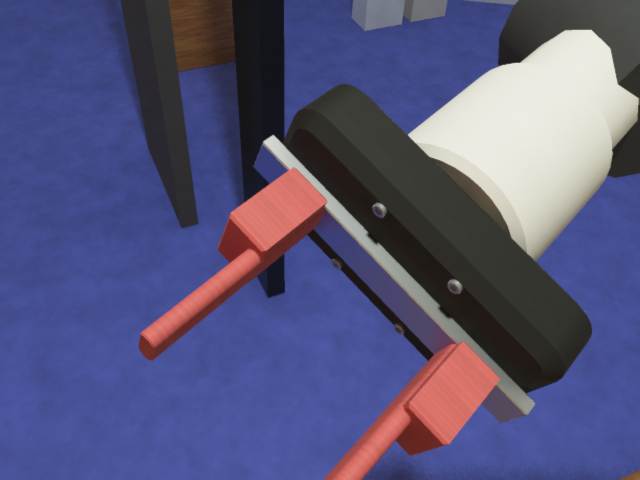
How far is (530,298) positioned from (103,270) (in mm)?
1323

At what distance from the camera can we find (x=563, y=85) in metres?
0.240

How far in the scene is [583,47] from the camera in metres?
0.268

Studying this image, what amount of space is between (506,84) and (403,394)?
123mm

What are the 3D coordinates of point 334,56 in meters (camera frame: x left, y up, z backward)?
(-0.048, 0.606, -2.107)

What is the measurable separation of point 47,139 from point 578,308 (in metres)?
1.760

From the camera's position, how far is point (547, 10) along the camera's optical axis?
0.298m

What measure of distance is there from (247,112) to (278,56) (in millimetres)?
164

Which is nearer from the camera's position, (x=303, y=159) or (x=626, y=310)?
(x=303, y=159)

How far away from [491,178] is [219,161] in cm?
152.9

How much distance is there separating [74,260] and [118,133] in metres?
0.481

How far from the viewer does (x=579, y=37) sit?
0.275 metres

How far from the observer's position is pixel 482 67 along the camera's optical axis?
82.39 inches

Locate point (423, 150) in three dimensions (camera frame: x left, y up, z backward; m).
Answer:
(-0.036, 0.031, -0.220)

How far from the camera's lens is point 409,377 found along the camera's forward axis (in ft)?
4.066

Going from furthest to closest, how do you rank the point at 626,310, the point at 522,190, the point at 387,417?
the point at 626,310, the point at 522,190, the point at 387,417

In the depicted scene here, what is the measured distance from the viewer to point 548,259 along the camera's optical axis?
1481mm

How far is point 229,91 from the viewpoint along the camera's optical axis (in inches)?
76.13

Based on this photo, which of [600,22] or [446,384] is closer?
[446,384]

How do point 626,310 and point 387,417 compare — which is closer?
point 387,417

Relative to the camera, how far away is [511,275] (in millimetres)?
200

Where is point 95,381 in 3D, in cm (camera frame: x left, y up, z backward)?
(42.5, -26.8, -120.7)

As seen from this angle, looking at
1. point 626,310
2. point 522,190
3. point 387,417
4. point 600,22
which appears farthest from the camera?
point 626,310
